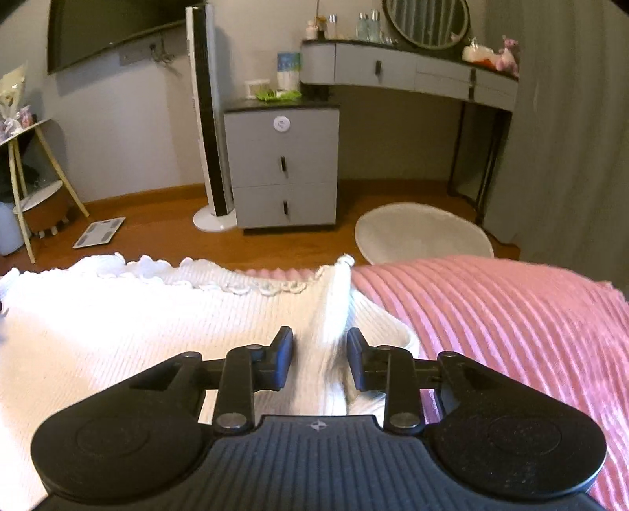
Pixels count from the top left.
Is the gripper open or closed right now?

The gripper is open, with a gap between its two fingers.

Is the camera more than 170cm away from the spot seen at x=423, y=232? Write 1 for yes and 0 for no.

0

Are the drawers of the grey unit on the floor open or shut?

They are shut.

What distance is the grey drawer cabinet seen at x=283, y=169 from the camera at?

Roughly 99.2cm.

what's the real distance the spot seen at x=423, y=232 to the point at x=384, y=53

roughly 73.2cm

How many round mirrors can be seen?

There is one round mirror.

